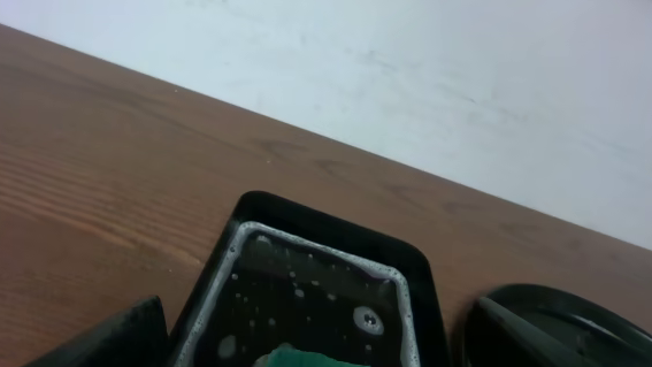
What distance is the spot at <585, 255> from the camera at? Roughly is fine.
Approximately 601 mm.
Under 800 mm from the camera, the spot at <357, 78>?
yes
Give me the depth of the spot at <305, 54>. Roughly is fine.
It's about 529 mm away.
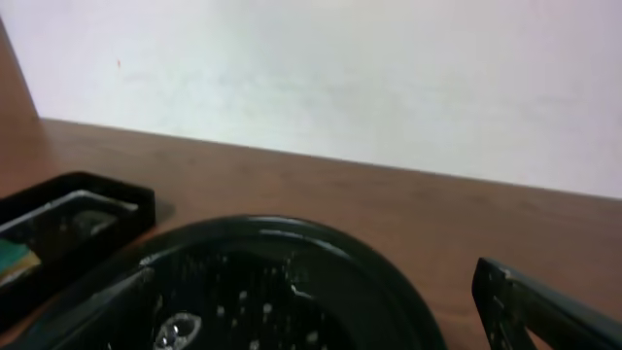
What distance is the spot at <230, 304> from the camera at? Roughly is fine.
Approximately 307 mm.
Under 200 mm from the camera, the spot at <264, 331>?
no
Give me the depth of the spot at <266, 21>. Roughly is fine.
It's about 560 mm away.
